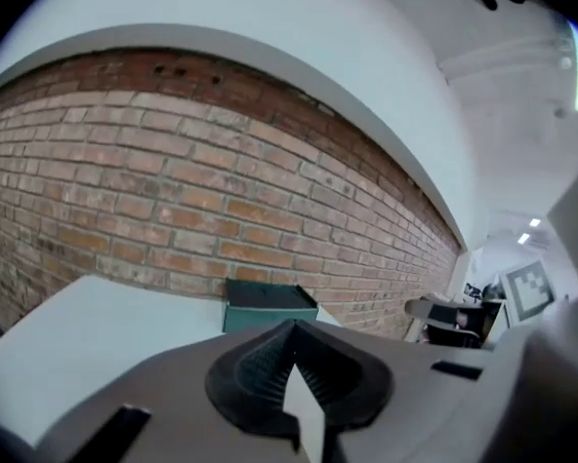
For the red brick wall at [171, 205] versus the point at [315, 101], the deeper object is the point at [315, 101].
Comparing the point at [293, 139] with the point at [197, 213], the nearer to the camera is the point at [197, 213].
By my estimate, the point at [298, 171] is 0.483 m from the camera.
Relative to the camera, the point at [321, 258] sits at a depth of 0.555 m.
Of the point at [157, 231] and the point at [267, 141], nearest the camera position is the point at [157, 231].
As the crow flies, the point at [197, 213] to the red brick wall at [171, 205] is 0.073 m.
